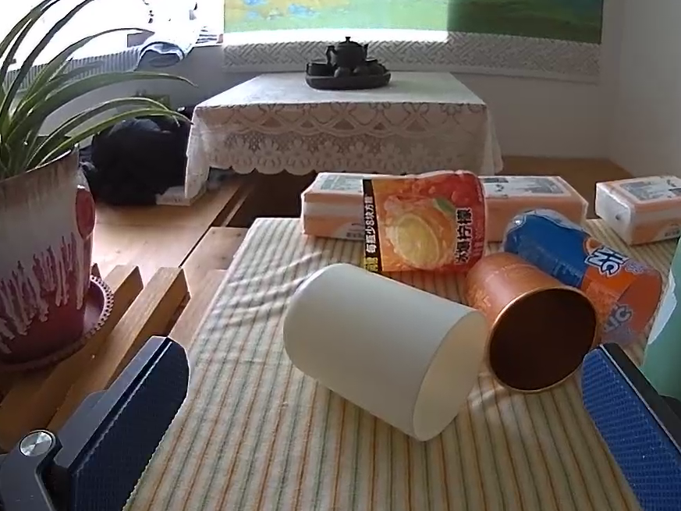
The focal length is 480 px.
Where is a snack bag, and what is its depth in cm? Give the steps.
Position in the image: (427, 222)
Endpoints: (364, 225), (486, 221)
Size in pixels = √((486 − 364)² + (225 − 221)²) = 122 px
Real size ≈ 9.5 cm
Distance from the camera = focal length × real size / size in pixels = 480 × 9.5 / 122 = 37.4 cm
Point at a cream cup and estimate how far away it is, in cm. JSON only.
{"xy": [384, 347], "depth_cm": 22.1}
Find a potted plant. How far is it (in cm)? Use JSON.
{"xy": [1, 269], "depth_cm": 23.3}
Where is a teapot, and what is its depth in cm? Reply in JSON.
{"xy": [345, 58], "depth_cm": 131.7}
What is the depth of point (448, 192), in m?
0.37
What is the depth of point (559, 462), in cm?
21.7
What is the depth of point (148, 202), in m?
1.35
